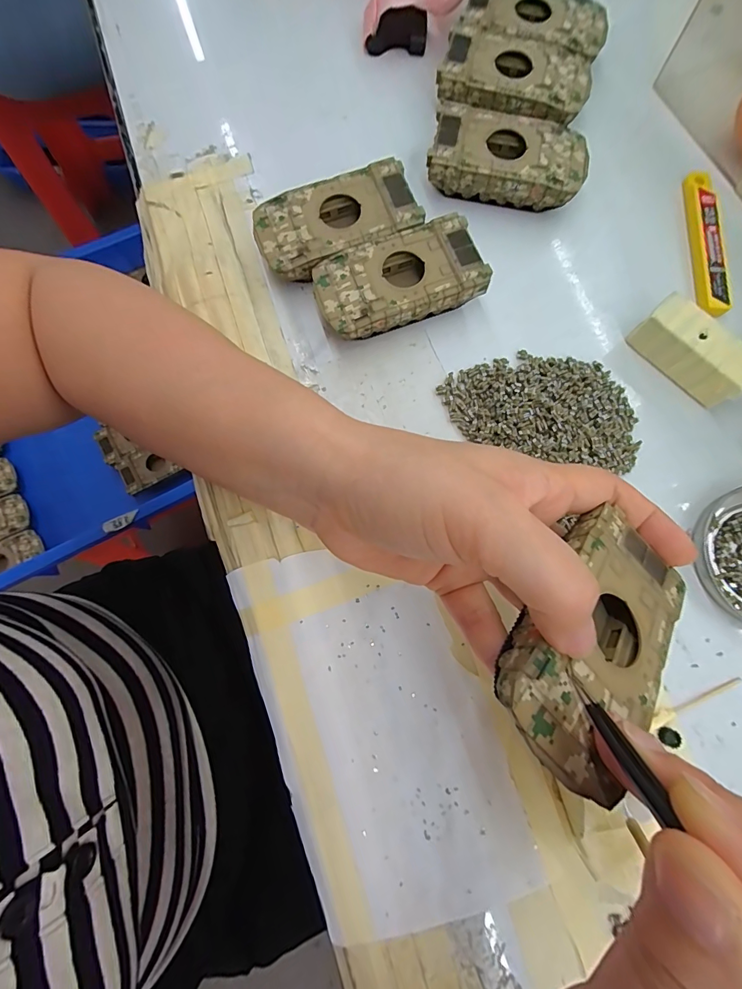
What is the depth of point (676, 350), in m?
0.22
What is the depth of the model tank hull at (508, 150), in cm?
26.0
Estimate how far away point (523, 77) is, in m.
0.26
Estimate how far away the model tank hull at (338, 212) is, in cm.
25.2
